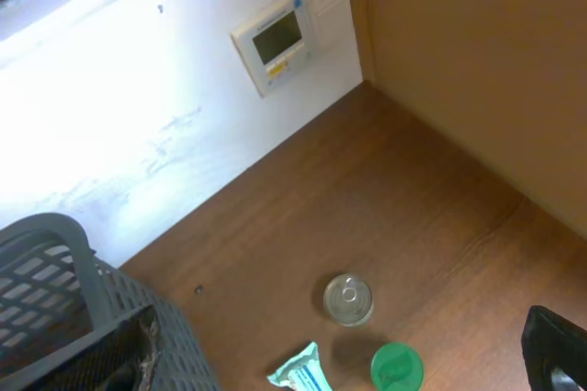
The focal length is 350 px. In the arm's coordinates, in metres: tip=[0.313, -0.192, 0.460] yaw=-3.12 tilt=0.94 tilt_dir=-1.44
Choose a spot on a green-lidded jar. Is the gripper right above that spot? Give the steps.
Green-lidded jar: at (397, 363)
Going straight down, the gripper lands at: (389, 372)
Offset right in the picture ~ 0.009 m
Offset up in the picture ~ 0.011 m
Picture right, in the arm's axes = (cos(yaw), sin(yaw)) = (cos(-3.12), sin(-3.12)) = (-1.000, -0.022)
Picture up, in the arm's axes = (-sin(yaw), cos(yaw)) = (0.022, -1.000)
Move = offset right * picture right + offset up * picture up = 0.009 * (-1.000, -0.022) + 0.011 * (0.022, -1.000) = (-0.009, -0.011) m
Target = tip + move = (0.313, -0.192) + (-0.009, -0.011) = (0.304, -0.203) m
Distance to move = sqrt((-0.009)**2 + (-0.011)**2) = 0.014 m
Lined up (within 0.02 m)? 0.014 < 0.02, so yes
